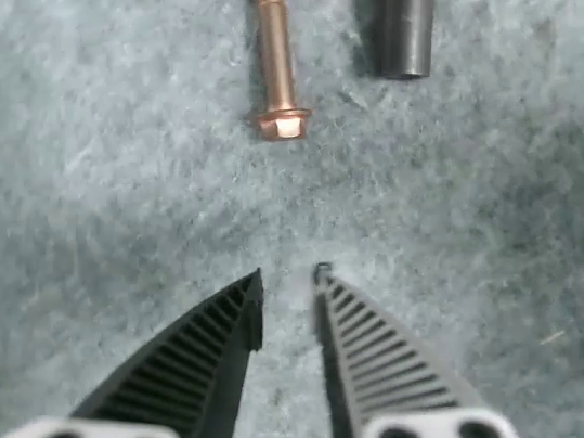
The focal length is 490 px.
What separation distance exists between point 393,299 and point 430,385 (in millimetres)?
105

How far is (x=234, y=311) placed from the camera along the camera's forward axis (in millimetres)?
113

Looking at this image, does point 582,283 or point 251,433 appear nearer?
point 582,283

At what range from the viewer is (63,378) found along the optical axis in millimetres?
216

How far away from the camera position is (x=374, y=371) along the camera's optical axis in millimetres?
83

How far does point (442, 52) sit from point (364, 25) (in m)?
0.028

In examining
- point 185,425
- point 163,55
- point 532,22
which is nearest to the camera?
point 185,425

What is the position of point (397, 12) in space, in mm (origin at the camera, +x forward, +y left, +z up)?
(151, -33, 64)

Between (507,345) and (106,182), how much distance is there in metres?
0.162

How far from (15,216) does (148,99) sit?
7.7cm

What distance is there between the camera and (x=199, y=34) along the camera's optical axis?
0.174 meters

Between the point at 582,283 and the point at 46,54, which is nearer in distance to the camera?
the point at 582,283

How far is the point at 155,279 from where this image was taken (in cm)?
19.8

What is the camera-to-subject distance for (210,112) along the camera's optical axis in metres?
0.180

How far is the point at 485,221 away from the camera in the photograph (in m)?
0.170

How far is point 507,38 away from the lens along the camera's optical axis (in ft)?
0.516

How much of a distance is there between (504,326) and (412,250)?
4.2 cm

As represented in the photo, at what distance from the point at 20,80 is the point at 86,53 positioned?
0.031 m

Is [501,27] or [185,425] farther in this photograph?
[501,27]

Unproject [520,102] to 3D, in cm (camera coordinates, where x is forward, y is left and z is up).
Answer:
(16.0, -7.5, 3.8)

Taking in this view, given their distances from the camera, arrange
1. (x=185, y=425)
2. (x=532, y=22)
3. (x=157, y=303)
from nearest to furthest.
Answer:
(x=185, y=425) → (x=532, y=22) → (x=157, y=303)

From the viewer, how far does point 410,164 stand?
0.561ft

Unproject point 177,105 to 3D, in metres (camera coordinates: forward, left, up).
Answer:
(0.181, 0.043, 0.042)
